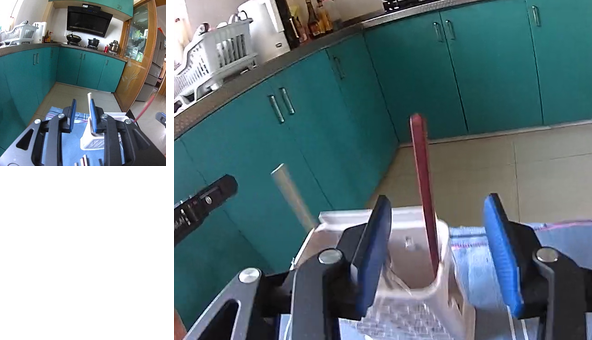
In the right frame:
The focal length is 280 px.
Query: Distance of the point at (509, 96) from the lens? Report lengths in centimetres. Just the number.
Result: 132
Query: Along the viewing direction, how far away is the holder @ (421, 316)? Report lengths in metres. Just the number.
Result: 0.22
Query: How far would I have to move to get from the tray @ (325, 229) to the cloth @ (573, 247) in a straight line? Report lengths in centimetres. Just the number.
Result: 30
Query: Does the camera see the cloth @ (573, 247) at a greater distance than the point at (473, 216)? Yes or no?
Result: no
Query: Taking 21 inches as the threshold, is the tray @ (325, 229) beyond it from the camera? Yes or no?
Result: no
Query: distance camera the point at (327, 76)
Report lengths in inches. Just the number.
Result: 44
